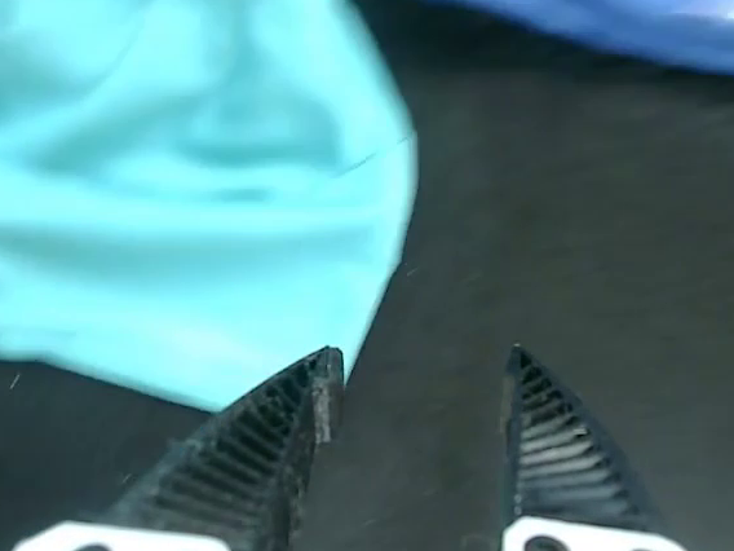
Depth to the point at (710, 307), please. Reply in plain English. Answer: Along the camera's viewing axis, the point at (710, 307) is 0.229 m out.
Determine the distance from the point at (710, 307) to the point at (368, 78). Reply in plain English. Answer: Measured point to point, the point at (710, 307) and the point at (368, 78) are 0.156 m apart.
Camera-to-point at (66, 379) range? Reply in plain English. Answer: The camera's distance to the point at (66, 379) comes out to 0.192 m.
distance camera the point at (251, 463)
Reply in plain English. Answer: The camera's distance to the point at (251, 463) comes out to 0.097 m.
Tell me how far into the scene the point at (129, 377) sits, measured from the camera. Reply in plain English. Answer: The camera is separated from the point at (129, 377) by 0.196 m.
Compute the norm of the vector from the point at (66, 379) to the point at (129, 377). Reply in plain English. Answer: Between the point at (66, 379) and the point at (129, 377), the distance is 0.020 m.
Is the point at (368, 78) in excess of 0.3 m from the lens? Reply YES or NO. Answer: NO
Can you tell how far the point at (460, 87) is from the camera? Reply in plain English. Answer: Seen from the camera, the point at (460, 87) lies at a depth of 0.201 m.
